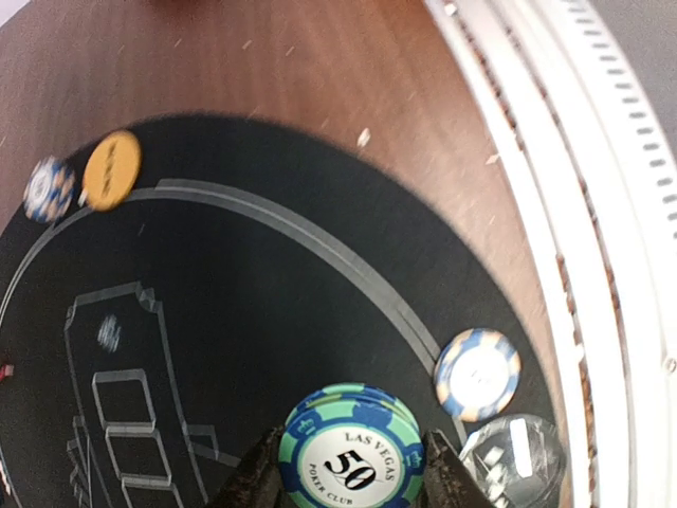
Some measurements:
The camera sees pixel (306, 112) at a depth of 18.2 cm.
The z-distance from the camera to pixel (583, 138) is 16.4 cm.
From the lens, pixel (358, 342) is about 16.5 cm away.
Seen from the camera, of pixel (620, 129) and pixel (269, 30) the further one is pixel (269, 30).
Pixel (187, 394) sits 17.1 cm from the camera.
